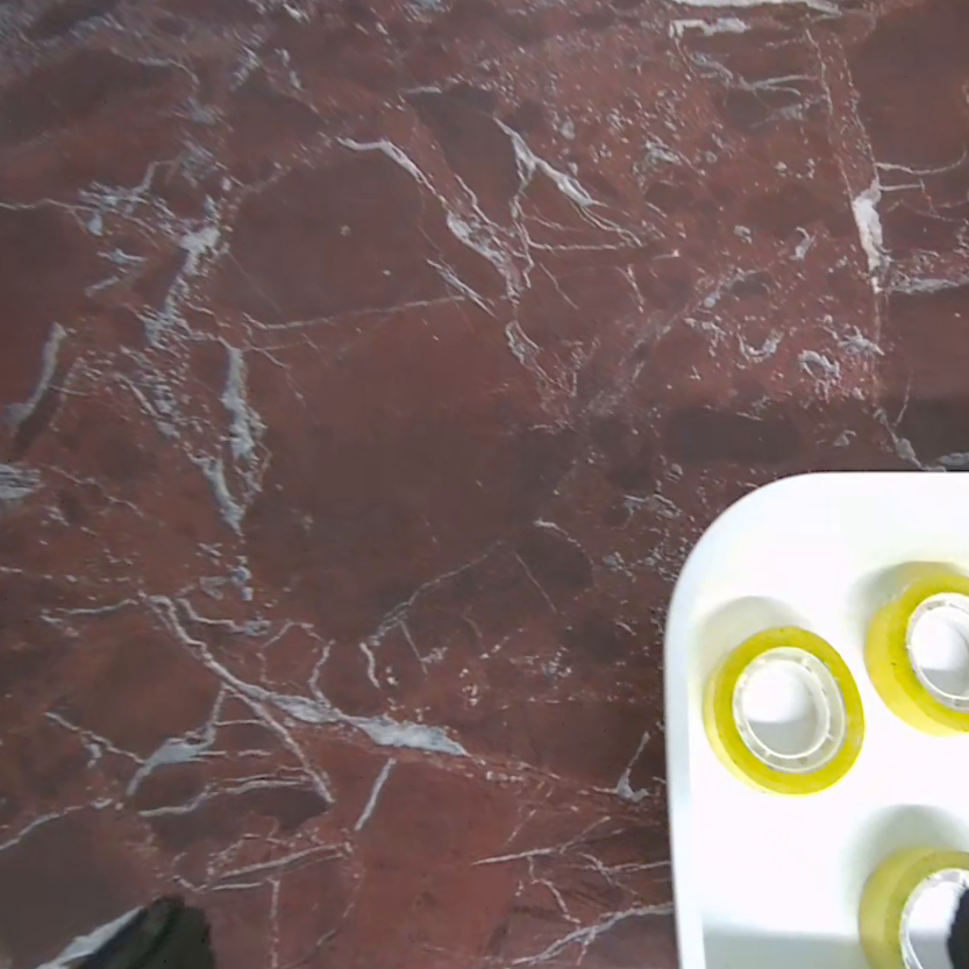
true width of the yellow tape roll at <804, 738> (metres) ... 0.050
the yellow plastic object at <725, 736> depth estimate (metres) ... 0.243
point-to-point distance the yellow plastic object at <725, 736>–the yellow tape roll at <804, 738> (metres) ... 0.030
